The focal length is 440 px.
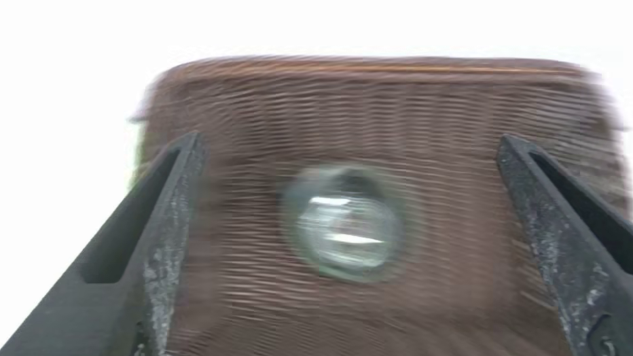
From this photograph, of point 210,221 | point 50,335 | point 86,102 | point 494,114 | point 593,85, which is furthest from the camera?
point 86,102

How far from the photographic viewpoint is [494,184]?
13.56 inches

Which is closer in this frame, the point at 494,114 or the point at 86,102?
the point at 494,114

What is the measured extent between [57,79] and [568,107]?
1.423 feet

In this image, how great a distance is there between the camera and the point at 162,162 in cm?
10.6

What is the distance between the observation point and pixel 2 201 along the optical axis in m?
0.375

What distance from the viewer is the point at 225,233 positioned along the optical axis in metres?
0.343

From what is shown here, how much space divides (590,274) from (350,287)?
25.7cm

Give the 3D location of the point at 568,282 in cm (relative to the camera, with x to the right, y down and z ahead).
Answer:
(5.2, 2.1, 9.0)

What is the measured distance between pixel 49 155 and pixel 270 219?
21.2cm

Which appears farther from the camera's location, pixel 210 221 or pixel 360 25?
pixel 360 25

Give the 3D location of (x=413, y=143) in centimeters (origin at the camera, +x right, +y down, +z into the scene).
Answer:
(7.7, -2.8, 34.9)

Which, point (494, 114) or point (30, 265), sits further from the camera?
point (30, 265)

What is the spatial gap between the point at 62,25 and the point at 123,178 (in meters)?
0.186

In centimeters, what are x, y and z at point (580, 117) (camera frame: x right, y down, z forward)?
(16.9, -3.8, 27.6)

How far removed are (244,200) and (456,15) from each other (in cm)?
26.7

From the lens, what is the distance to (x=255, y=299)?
1.073 feet

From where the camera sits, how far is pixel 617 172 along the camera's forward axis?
0.837 ft

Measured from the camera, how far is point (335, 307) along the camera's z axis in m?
0.324

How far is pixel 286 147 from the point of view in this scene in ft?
1.156

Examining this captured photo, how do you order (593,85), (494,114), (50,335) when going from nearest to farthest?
(50,335) < (593,85) < (494,114)

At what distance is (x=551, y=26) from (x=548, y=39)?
0.015 m

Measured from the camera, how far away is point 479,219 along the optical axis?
337 mm
